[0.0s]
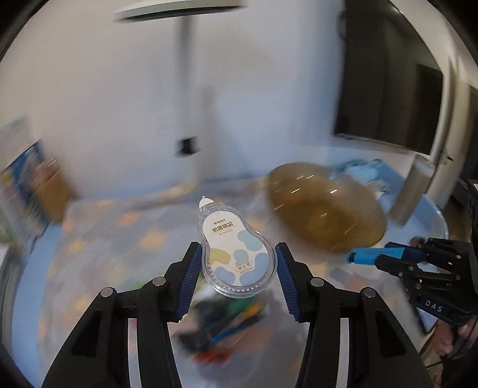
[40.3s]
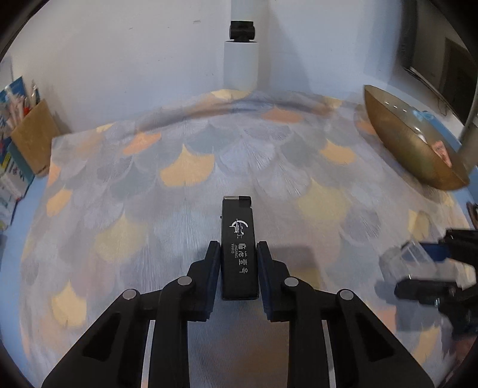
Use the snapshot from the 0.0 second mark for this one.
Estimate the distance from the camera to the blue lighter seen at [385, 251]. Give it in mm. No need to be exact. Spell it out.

One hundred fifty-three millimetres.

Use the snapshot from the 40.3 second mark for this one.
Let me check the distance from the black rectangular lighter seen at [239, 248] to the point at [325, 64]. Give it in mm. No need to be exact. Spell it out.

Three hundred eighty-nine millimetres.

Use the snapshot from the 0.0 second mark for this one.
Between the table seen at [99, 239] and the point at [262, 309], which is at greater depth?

The table seen at [99, 239].

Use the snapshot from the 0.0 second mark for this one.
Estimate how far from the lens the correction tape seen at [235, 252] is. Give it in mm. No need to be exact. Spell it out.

One hundred thirty-one millimetres.

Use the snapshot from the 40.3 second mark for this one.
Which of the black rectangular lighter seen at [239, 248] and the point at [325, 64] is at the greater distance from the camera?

The point at [325, 64].

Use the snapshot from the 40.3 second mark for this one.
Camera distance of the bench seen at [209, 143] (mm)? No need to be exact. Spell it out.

One hundred ninety-one millimetres.

